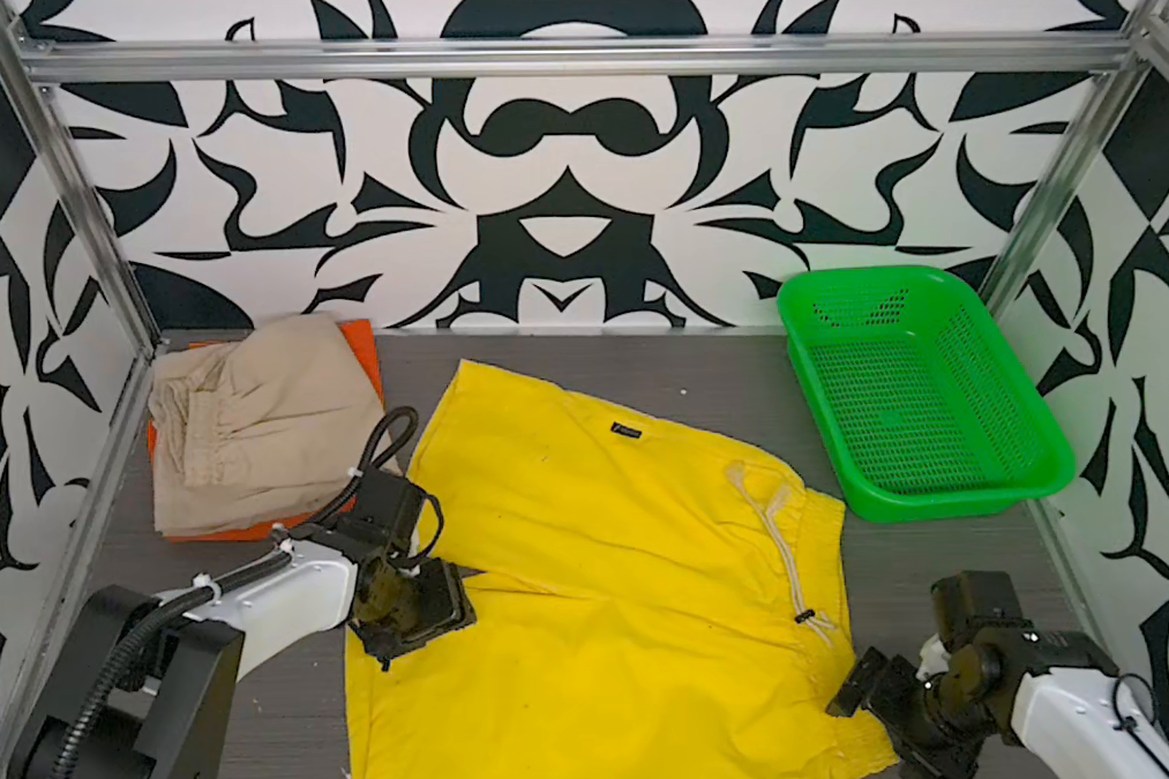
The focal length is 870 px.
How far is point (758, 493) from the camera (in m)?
1.044
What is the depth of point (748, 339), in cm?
125.5
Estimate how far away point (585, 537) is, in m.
1.024
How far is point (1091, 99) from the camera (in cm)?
100.6
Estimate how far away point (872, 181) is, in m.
1.116
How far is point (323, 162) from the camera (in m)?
1.079
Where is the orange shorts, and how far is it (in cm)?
(360, 331), 124.2 cm
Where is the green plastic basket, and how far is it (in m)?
(919, 402), 1.162 m
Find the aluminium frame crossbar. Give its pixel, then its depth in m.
(374, 55), 0.971 m
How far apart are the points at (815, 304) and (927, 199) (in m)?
0.190
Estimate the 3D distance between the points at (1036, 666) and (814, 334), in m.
0.684
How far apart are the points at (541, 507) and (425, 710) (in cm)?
27.5
